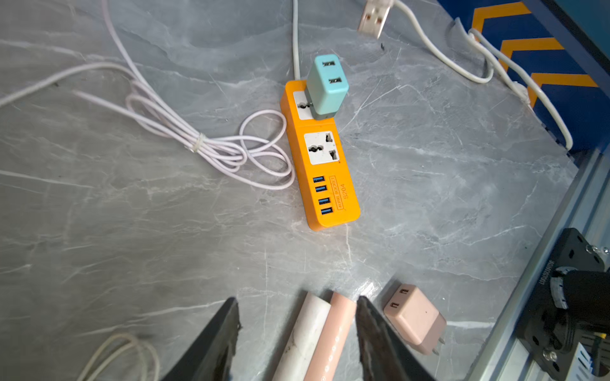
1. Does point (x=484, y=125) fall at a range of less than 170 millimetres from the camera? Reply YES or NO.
NO.
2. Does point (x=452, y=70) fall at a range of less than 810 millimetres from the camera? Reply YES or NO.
YES.
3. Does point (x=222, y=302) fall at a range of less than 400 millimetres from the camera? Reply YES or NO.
YES.
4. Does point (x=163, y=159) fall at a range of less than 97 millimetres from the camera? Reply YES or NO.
NO.
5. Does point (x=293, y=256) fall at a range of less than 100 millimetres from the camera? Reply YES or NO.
NO.
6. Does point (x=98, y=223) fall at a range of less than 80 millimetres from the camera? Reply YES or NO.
NO.
